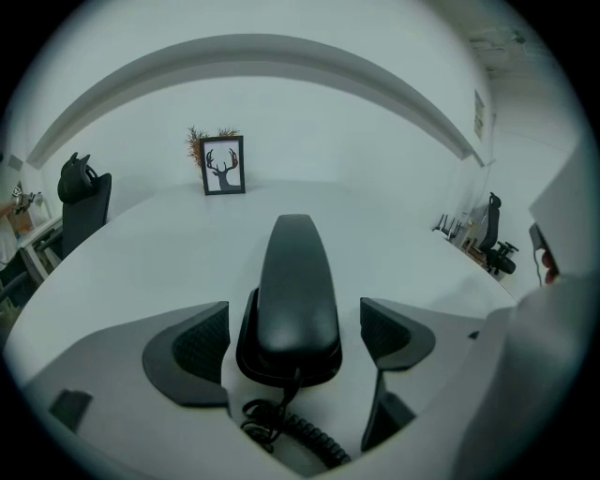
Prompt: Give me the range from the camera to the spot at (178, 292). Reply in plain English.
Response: Approximately 12.0 centimeters.

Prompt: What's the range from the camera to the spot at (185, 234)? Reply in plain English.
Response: Looks like 21.3 centimeters.

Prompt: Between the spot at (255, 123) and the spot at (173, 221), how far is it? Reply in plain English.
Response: It comes to 58.2 centimeters.

